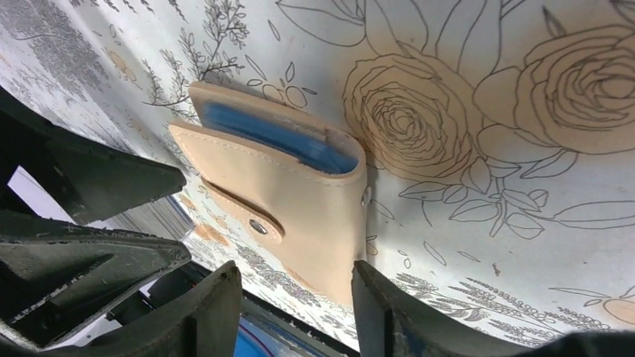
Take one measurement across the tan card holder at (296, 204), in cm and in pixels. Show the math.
Actual size ≈ 8.5 cm
Edges: (169, 127), (365, 230)
Size in the image = √((365 - 169)² + (230 - 127)²) = 221 px
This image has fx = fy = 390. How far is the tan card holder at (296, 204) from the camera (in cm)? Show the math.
Distance from the camera = focal length · actual size / size in the image = 390 · 8.5 / 221 = 15.0 cm
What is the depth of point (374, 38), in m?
0.087
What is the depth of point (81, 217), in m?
0.241
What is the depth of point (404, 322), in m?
0.085
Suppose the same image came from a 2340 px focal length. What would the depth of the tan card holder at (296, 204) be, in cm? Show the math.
Distance from the camera = focal length · actual size / size in the image = 2340 · 8.5 / 221 = 90.0 cm
